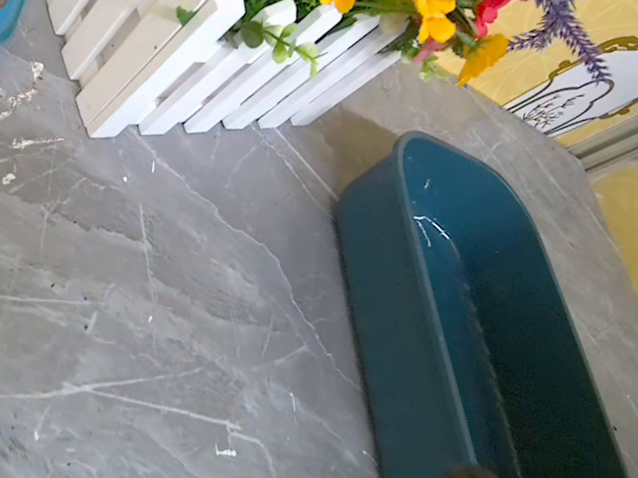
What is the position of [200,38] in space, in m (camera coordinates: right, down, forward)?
(-0.052, -0.083, 0.250)

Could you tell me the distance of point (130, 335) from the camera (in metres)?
0.280

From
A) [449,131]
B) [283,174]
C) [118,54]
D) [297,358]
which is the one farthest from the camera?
[449,131]

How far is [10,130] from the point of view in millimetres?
262

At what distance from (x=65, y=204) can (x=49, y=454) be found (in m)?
0.109

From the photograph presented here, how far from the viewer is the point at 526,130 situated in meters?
0.806

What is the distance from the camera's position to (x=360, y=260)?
410 mm

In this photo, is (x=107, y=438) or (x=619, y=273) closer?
(x=107, y=438)

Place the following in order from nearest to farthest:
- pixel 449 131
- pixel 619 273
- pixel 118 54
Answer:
1. pixel 118 54
2. pixel 449 131
3. pixel 619 273

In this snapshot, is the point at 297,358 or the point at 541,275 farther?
the point at 541,275

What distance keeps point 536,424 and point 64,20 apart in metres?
0.402

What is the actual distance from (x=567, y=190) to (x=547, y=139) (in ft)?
0.234

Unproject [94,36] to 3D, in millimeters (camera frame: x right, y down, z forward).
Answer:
(-117, -100, 285)

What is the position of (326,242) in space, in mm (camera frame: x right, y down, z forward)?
(1, 1, 426)

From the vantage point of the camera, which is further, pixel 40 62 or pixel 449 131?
pixel 449 131

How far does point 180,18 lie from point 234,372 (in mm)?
175

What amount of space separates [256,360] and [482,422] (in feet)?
0.655

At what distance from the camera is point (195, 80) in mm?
298

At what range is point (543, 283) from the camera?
0.492 metres

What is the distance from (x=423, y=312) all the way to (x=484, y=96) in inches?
18.08

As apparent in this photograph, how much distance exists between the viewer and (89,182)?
11.41 inches

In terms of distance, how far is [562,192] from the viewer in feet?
2.626

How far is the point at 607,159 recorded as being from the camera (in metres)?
0.937
